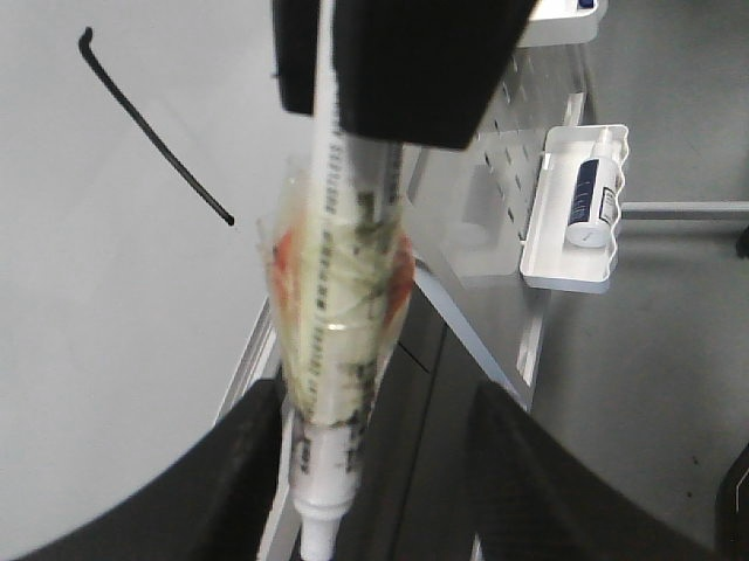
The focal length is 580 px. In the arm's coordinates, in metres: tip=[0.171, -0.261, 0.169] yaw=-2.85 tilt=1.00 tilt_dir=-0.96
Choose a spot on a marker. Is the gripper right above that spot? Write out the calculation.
Marker: at (338, 351)
Going straight down, the gripper lands at: (373, 421)
Error right in the image ~ 0.003 m
Error up in the image ~ 0.005 m
Image right, in the arm's axes = (cos(yaw), sin(yaw)) = (cos(-2.85), sin(-2.85)) = (-0.958, -0.287)
Image up, in the arm's axes = (-sin(yaw), cos(yaw)) = (0.287, -0.958)
Move = error right * image right + error up * image up = 0.003 * (-0.958, -0.287) + 0.005 * (0.287, -0.958) = (-0.001, -0.006) m
Goal = tip + move = (0.171, -0.261) + (-0.001, -0.006) = (0.170, -0.267) m
Length of the move = sqrt((-0.001)**2 + (-0.006)**2) = 0.006 m
Lined up (within 0.02 m)? 0.006 < 0.02, so yes
